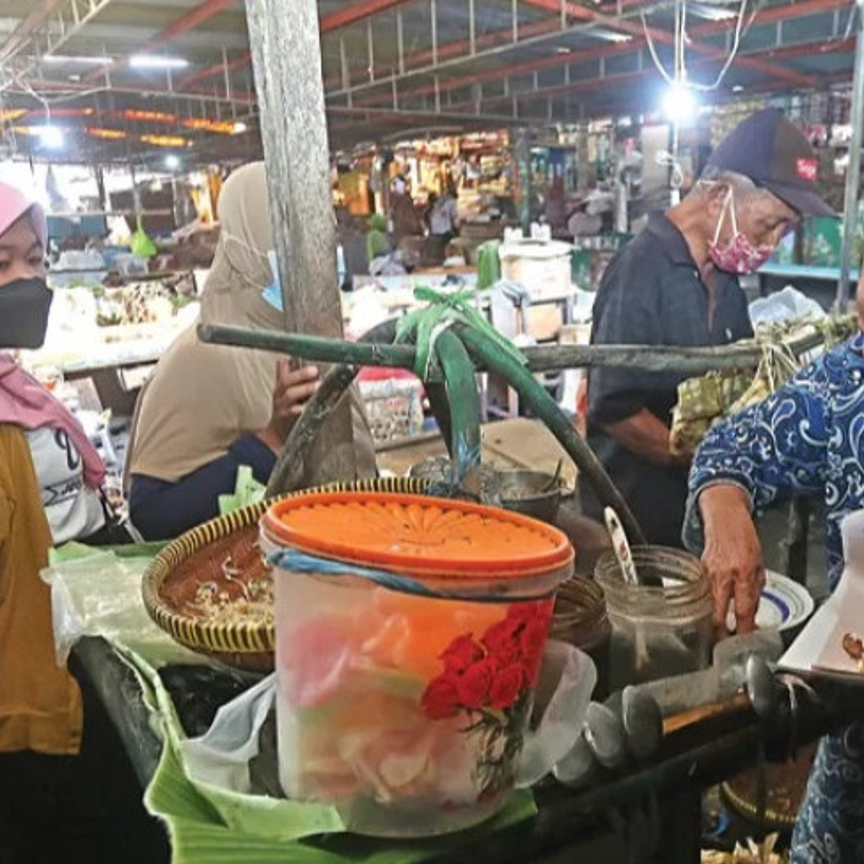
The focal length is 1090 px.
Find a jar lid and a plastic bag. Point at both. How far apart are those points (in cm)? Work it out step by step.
Jar lid: pixel (417, 534), depth ≈ 76.9 cm
Plastic bag: pixel (536, 754), depth ≈ 83.0 cm
Offset in the image plane ≈ 19.3 cm
Depth offset = 83.0 - 76.9 = 6.1 cm
Straight-line distance = sqrt(offset in the image plane^2 + depth offset^2) = sqrt(19.3^2 + 6.1^2) = 20.2 cm
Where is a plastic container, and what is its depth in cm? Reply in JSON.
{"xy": [407, 657], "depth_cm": 70.9}
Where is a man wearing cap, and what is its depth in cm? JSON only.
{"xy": [687, 306], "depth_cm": 205.1}
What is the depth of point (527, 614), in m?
0.733
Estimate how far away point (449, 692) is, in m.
0.718
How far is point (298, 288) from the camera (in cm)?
140.1
